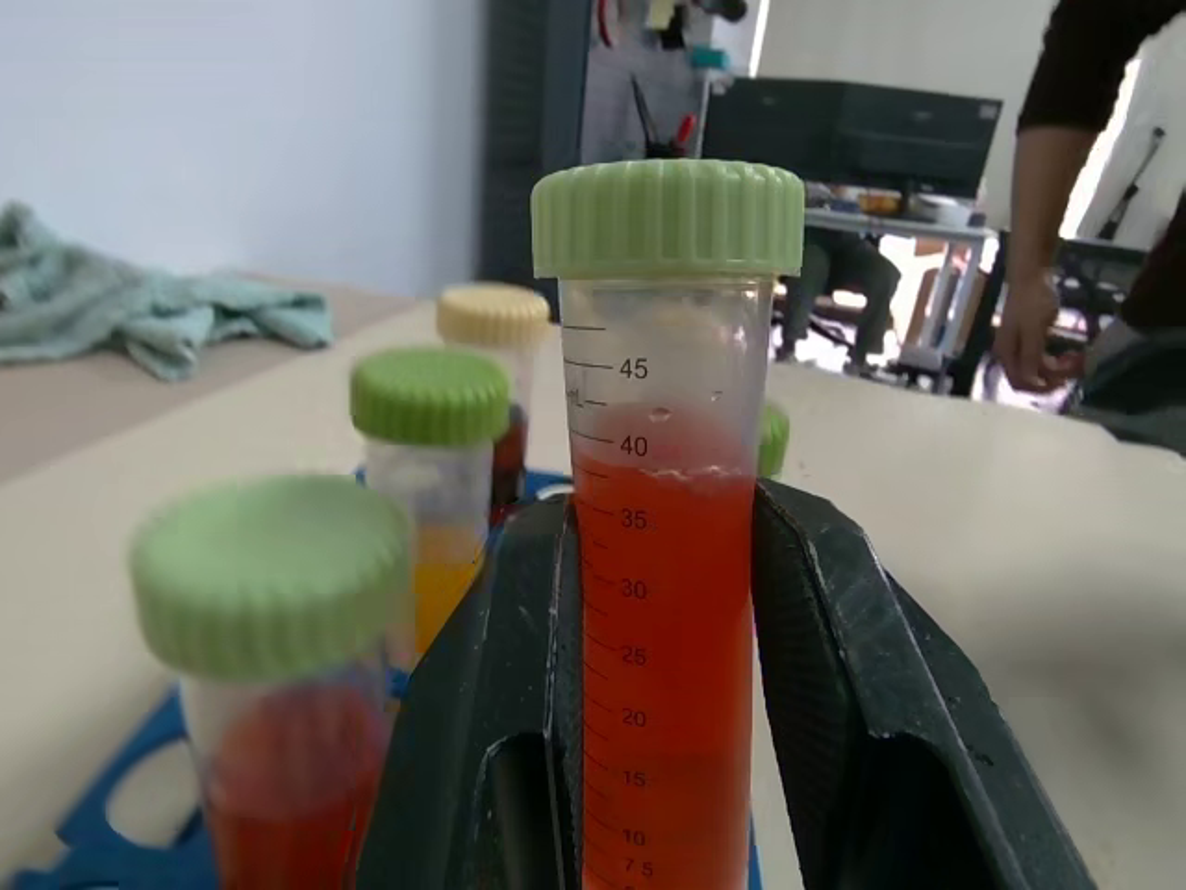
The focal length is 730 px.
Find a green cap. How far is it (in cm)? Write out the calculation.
Position in the image: (265, 579)
Edges: (134, 584), (408, 572)
Span in pixels = √((408 - 134)² + (584 - 572)²) = 274 px
Real span ≈ 3.6 cm
Depth = focal length · real span / span in pixels = 730 · 3.6 / 274 = 9.6 cm
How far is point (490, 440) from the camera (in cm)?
16.2
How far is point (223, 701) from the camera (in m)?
0.097
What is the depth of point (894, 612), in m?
0.066
